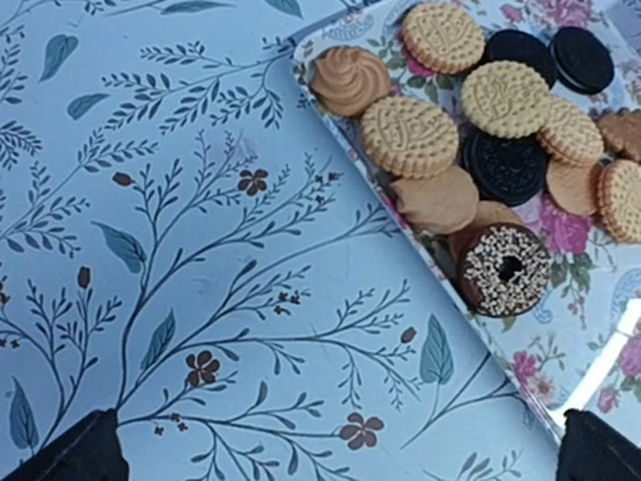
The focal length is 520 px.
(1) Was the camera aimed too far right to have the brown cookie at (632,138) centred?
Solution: no
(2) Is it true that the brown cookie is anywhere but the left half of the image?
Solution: yes
